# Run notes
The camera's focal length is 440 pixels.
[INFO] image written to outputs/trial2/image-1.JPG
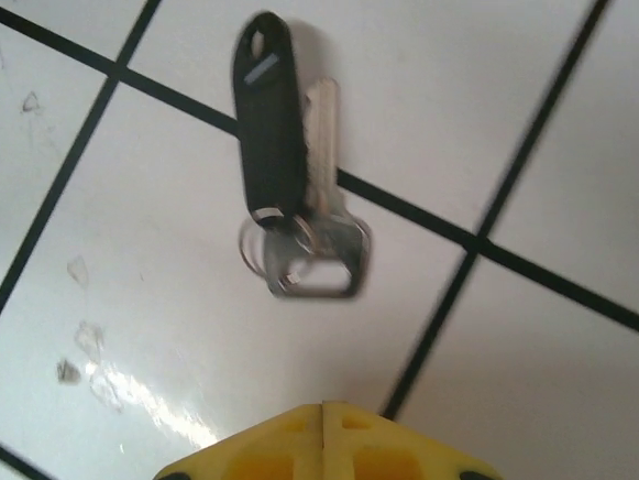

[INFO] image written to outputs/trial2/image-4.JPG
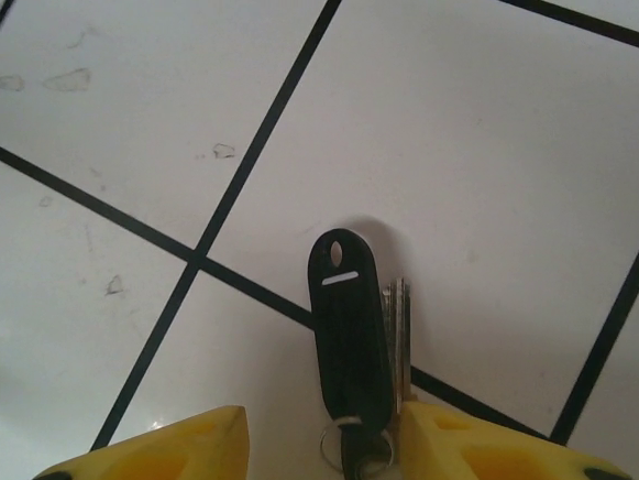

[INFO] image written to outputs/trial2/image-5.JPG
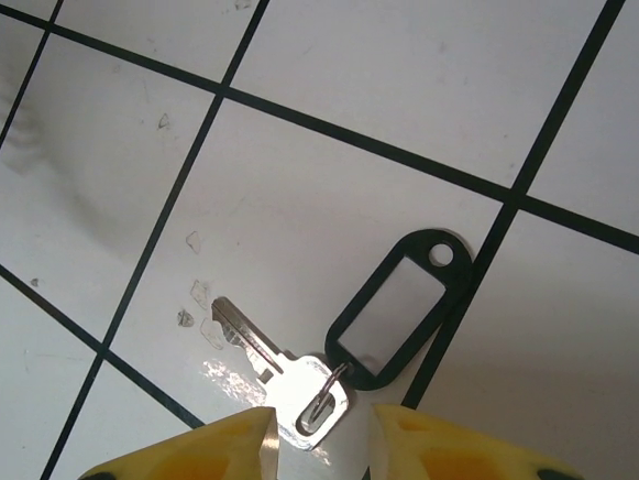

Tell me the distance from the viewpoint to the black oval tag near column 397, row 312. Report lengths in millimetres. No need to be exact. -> 117
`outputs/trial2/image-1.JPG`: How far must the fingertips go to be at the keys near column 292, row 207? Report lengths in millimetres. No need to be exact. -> 48
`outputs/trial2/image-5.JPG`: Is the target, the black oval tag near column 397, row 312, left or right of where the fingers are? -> right
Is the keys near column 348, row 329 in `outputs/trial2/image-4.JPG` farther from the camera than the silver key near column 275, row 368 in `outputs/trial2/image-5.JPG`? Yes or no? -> No
